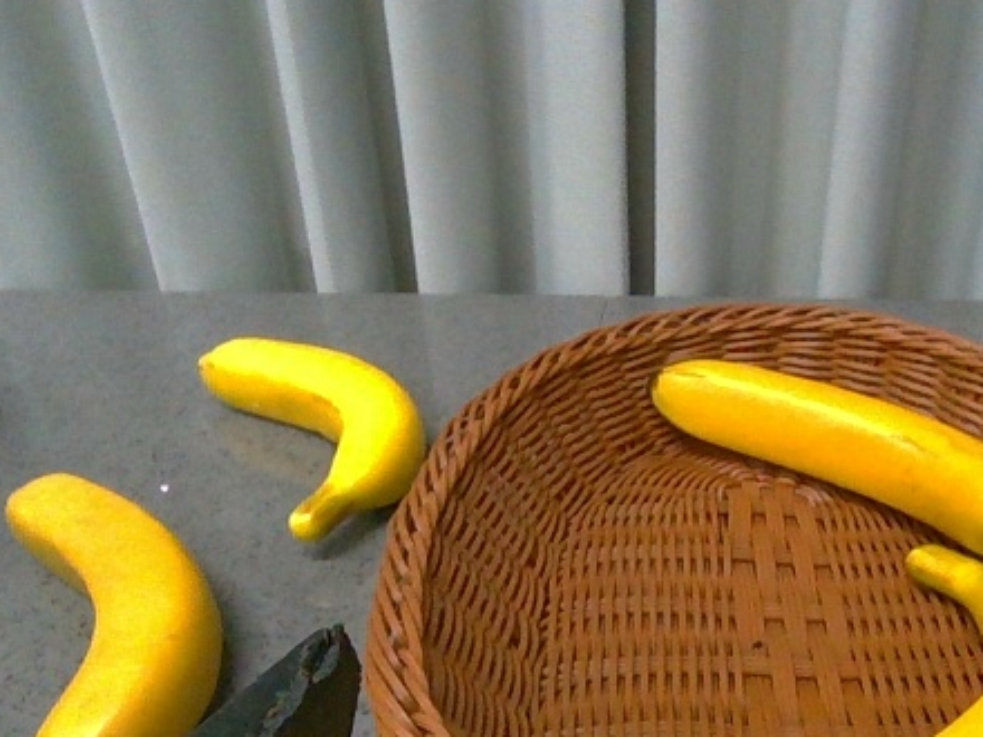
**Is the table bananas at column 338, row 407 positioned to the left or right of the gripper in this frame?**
left

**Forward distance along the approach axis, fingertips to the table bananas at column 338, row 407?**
29.2 centimeters

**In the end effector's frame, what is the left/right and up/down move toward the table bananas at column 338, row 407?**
left: 13.9 centimeters and down: 12.4 centimeters

